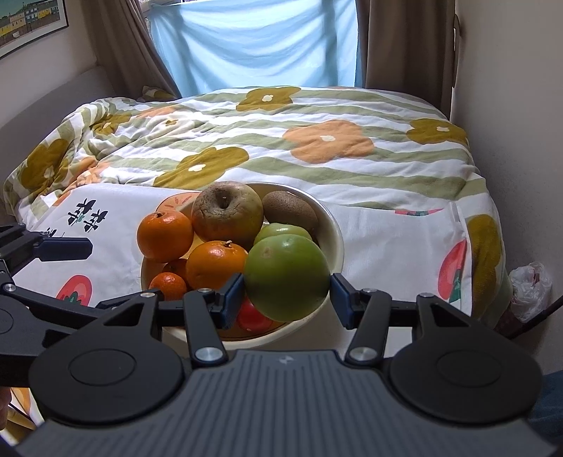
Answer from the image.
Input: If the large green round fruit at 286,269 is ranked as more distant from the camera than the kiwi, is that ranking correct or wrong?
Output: Wrong
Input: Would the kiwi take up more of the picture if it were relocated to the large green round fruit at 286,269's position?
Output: Yes
